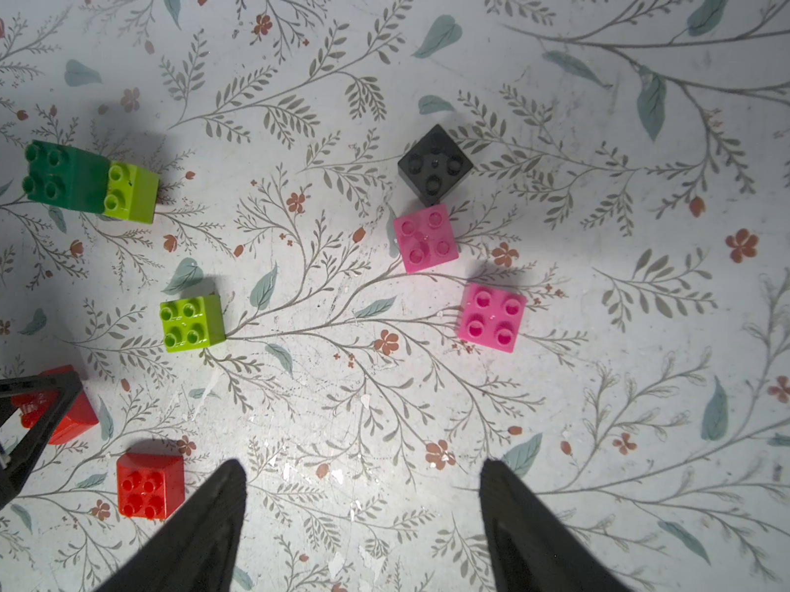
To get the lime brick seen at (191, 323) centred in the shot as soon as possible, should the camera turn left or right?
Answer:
left
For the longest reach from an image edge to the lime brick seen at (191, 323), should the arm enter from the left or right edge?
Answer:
right
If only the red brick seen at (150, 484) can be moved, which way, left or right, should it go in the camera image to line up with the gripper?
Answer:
right
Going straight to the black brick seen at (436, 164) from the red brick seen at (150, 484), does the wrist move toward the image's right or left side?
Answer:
right
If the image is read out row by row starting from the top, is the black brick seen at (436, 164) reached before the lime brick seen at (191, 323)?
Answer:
yes
